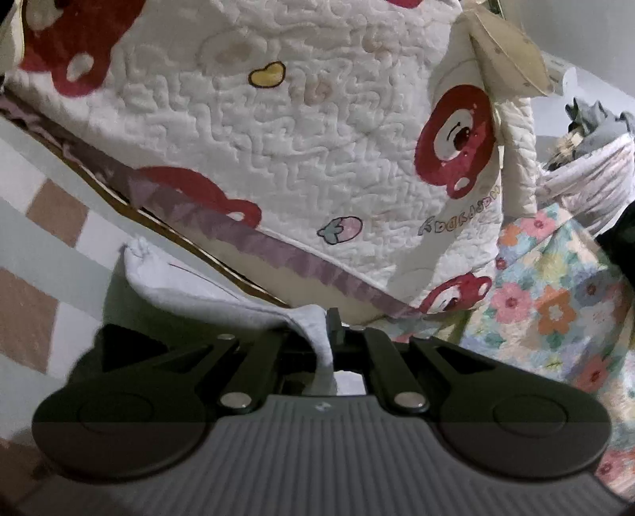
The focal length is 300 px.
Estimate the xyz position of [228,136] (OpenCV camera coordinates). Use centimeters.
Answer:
(-11.0, -13.3, 32.8)

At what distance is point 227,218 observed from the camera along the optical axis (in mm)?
408

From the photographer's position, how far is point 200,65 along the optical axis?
26.0 cm

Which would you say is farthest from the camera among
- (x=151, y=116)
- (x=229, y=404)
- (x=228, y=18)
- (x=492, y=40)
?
(x=492, y=40)

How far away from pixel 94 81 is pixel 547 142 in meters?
1.615

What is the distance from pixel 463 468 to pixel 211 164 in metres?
0.374

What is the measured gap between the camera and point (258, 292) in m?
0.534

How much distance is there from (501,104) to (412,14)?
0.275 m

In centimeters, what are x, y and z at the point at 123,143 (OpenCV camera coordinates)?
(-23.1, -12.1, 27.8)

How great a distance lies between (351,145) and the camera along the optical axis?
15.63 inches

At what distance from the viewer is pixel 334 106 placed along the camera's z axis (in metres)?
0.350

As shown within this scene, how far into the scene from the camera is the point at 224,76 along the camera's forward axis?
279 millimetres

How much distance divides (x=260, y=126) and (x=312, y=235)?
208 millimetres

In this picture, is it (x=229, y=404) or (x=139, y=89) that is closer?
(x=229, y=404)

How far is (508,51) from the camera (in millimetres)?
345

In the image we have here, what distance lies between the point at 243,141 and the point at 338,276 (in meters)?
0.324

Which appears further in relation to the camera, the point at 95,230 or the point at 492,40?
the point at 492,40

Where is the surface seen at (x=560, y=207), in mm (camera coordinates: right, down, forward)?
(956, -155, 878)

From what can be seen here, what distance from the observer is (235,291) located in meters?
0.461

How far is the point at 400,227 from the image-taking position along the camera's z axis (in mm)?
551

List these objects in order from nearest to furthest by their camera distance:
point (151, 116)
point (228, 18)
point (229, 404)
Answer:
point (229, 404) → point (228, 18) → point (151, 116)

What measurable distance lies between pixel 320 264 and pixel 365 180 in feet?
0.572

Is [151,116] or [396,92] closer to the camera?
[151,116]
